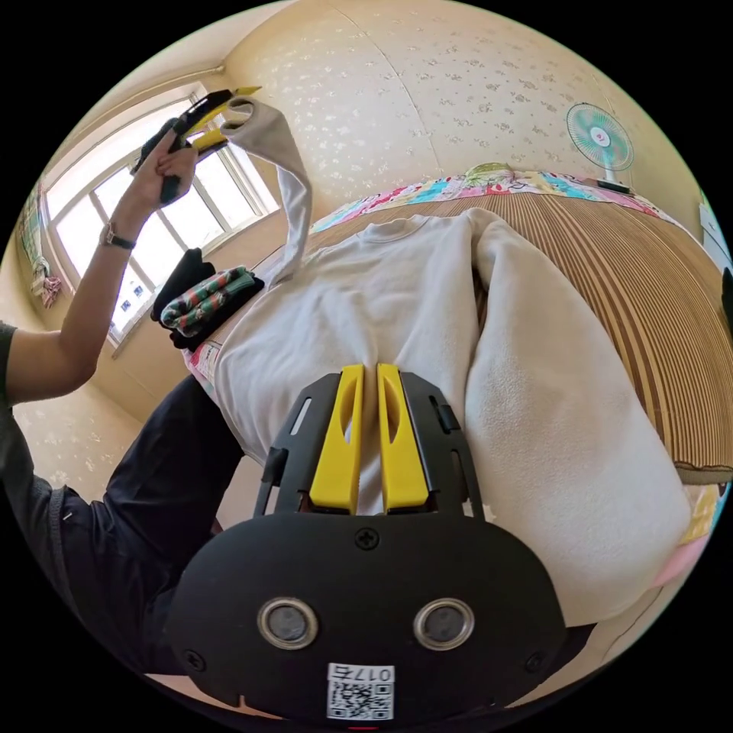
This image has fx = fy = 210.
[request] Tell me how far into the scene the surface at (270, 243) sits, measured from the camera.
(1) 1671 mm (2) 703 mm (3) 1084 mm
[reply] 1
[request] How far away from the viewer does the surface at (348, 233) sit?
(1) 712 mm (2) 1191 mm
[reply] 1
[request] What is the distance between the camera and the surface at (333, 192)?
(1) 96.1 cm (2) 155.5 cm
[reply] 2
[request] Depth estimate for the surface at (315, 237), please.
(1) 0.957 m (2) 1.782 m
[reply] 1
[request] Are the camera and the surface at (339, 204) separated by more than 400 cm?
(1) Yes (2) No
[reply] 2
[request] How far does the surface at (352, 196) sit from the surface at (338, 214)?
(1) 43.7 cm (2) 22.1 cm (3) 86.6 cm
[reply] 1
